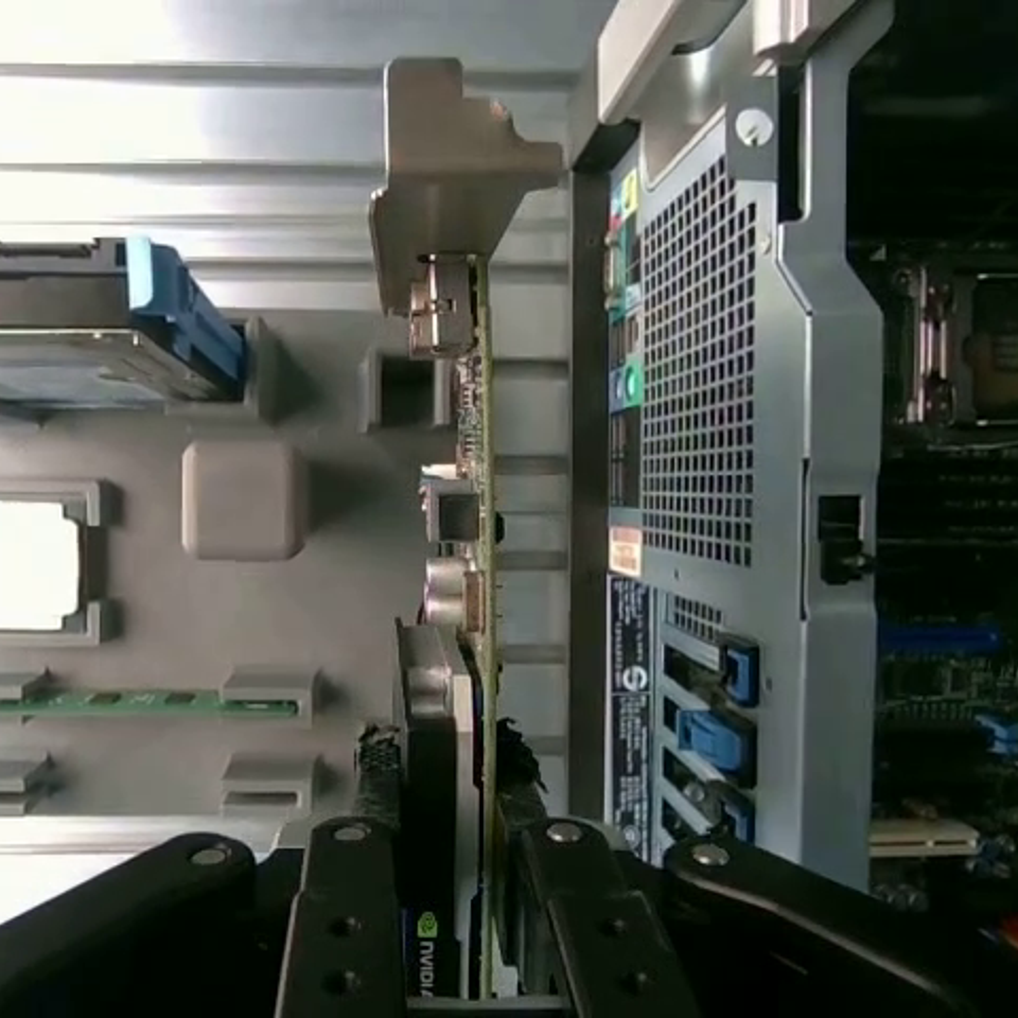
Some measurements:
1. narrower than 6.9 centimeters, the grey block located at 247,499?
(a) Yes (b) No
(a) Yes
